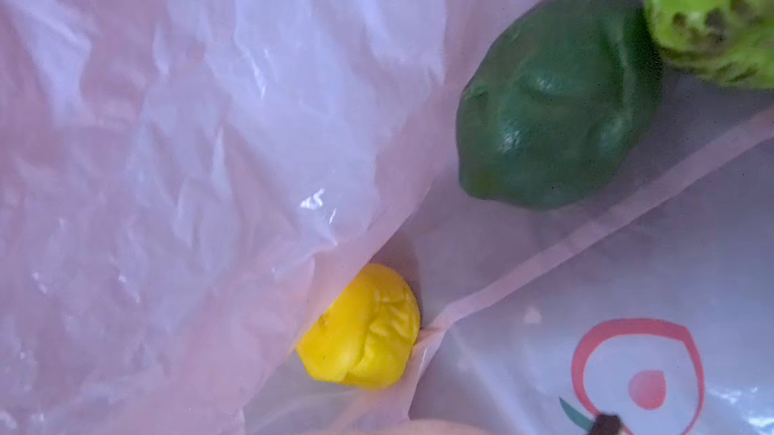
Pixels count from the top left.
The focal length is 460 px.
(1) Given the small yellow fruit near (358, 326), is the dark green fruit near (560, 100) left or right of it in the image?
Solution: right
(2) if the fingers only open to 0.046 m, is the small yellow fruit near (358, 326) too wide for them?
Solution: yes
(3) With respect to the camera, is the dark green fruit near (560, 100) moved farther or closer when it's brought to the small yellow fruit near (358, 326)?
Solution: farther
(4) The dark green fruit near (560, 100) remains still. In the picture, must the small yellow fruit near (358, 326) travel down or up to get to it?
Solution: up
